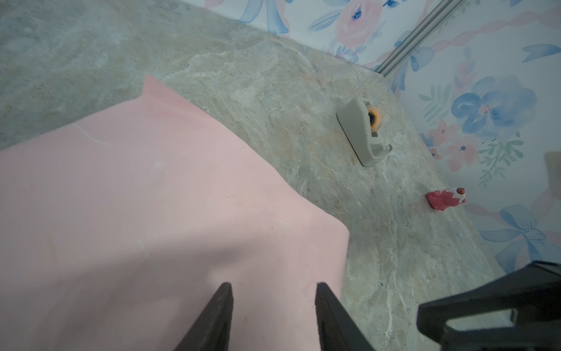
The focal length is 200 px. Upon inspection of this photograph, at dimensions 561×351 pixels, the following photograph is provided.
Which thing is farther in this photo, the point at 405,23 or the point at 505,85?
the point at 405,23

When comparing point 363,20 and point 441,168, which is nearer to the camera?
point 363,20

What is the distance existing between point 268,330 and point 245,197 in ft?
0.24

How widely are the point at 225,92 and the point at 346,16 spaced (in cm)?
41.5

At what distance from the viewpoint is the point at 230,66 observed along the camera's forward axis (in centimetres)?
30.5

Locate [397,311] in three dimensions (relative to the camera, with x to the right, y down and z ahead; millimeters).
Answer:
(163, 165, 263)

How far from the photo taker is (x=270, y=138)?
28.1cm

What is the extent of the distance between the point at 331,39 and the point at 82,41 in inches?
20.48

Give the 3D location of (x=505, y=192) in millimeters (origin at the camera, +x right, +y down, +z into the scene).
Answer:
(592, 29, 507)

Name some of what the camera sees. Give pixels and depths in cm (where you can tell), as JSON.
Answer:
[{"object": "red figurine", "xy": [445, 199], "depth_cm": 41.7}, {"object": "grey tape dispenser", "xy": [362, 134], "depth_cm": 36.1}, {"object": "paper", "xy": [152, 213]}]

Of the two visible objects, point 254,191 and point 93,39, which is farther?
point 93,39

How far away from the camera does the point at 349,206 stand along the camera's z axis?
30.5cm

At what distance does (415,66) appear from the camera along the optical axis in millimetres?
633

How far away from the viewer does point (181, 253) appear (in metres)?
0.11

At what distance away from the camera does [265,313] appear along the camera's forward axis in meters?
0.11

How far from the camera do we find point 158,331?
101 millimetres

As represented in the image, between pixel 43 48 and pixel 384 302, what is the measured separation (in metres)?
0.46

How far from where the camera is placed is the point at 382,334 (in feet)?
0.78
